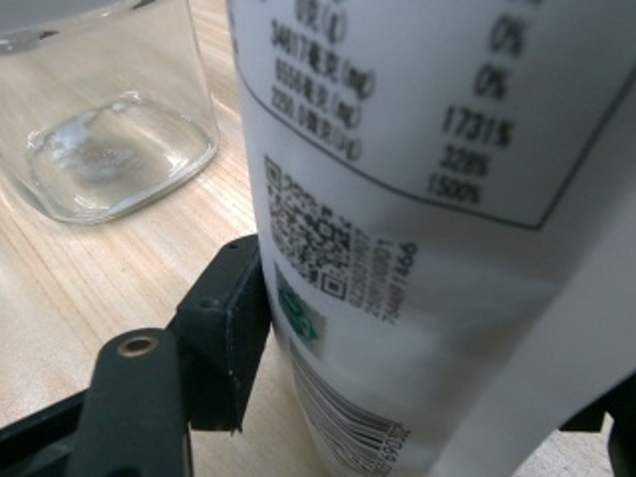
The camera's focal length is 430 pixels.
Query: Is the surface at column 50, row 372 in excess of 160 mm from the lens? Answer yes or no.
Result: No
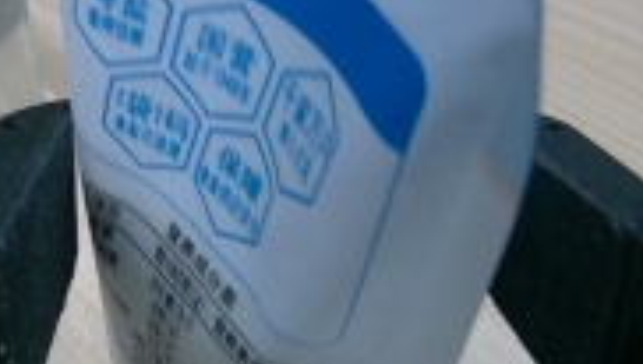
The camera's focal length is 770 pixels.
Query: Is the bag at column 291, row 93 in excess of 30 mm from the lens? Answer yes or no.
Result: Yes
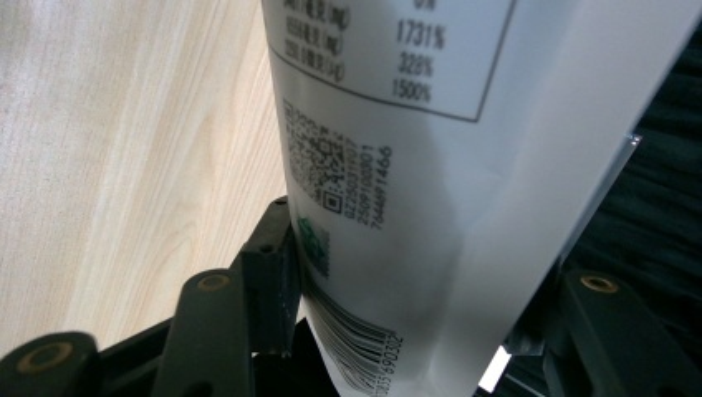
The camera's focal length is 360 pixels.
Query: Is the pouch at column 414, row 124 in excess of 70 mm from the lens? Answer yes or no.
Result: No
